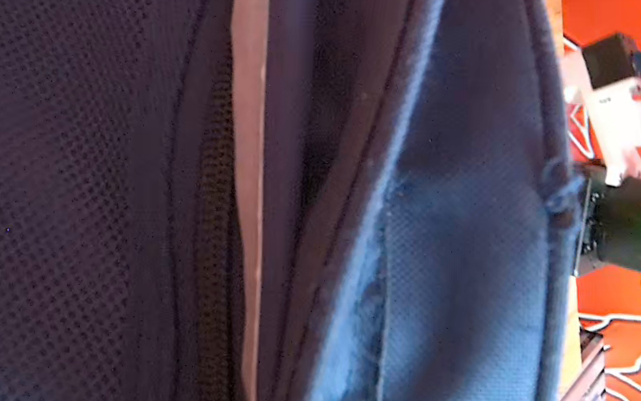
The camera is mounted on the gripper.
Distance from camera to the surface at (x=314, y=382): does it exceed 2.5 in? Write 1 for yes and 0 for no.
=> 1
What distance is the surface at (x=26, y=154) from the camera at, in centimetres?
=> 10.0 cm
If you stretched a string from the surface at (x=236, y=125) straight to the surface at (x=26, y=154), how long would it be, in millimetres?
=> 42 mm
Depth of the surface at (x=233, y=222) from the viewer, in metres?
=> 0.101 m
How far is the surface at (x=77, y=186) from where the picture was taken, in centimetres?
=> 10.2 cm
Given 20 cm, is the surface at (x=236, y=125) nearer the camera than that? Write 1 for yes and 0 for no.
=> 1
